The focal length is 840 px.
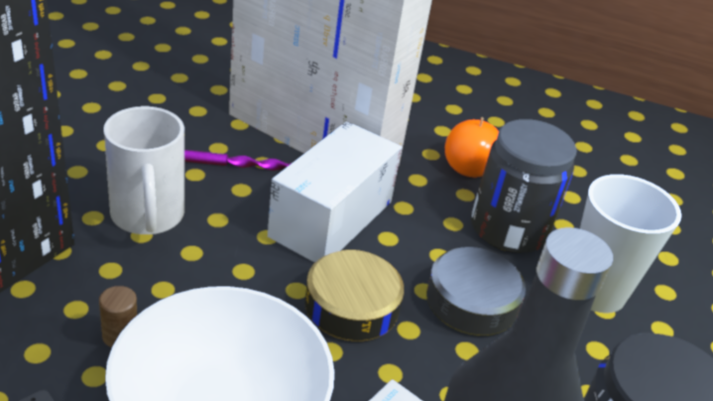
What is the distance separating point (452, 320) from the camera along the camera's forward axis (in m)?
0.739

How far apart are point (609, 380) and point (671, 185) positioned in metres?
0.488

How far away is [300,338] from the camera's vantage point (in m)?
0.671

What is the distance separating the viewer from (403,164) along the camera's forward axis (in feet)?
3.058

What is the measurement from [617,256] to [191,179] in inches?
16.71

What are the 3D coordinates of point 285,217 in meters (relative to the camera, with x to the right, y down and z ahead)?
(-0.067, 0.016, 0.782)

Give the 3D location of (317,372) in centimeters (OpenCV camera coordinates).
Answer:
(-3.0, 13.3, 64.8)

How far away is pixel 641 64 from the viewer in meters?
1.086

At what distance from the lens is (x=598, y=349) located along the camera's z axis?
2.467ft

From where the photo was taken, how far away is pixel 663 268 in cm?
85.0

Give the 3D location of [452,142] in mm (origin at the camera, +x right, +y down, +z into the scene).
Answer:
(103, -63, 904)

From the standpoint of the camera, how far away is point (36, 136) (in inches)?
26.18

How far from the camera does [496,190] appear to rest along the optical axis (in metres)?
0.802

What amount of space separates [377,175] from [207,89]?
0.298m

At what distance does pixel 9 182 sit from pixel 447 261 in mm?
383

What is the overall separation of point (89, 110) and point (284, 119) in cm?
22.4

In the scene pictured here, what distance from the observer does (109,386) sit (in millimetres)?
595
